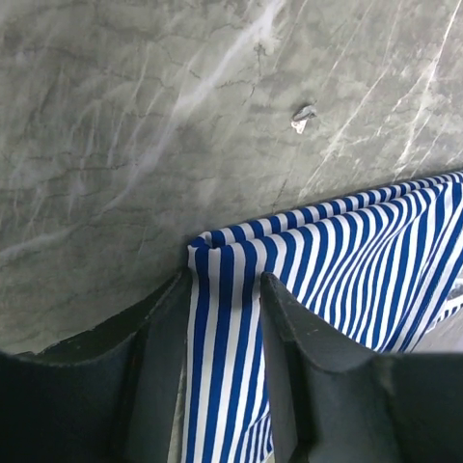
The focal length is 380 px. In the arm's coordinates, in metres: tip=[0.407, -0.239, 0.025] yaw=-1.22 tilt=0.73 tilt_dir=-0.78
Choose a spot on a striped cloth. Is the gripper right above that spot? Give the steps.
Striped cloth: at (371, 259)
Where the gripper would land: (223, 278)
Offset right in the image ≈ 0.101 m
Offset up in the image ≈ -0.035 m (as if seen from straight overhead; perspective puts the point's pixel above the landing spot)
Image right, in the arm's axes = (cos(yaw), sin(yaw)) = (cos(-1.22), sin(-1.22)) = (0.344, -0.939)
Image up, in the arm's axes = (-sin(yaw), cos(yaw)) = (0.939, 0.344)
Move = offset right · image right + offset up · image up = 0.101 · (0.344, -0.939) + (-0.035) · (0.939, 0.344) = (0.002, -0.107) m
Target = tip + move = (0.407, -0.239) + (0.002, -0.107) = (0.409, -0.346) m
Length of the move = √(0.002² + (-0.107)²) = 0.107 m
Lined up (within 0.02 m)? 0.107 ≥ 0.02, so no
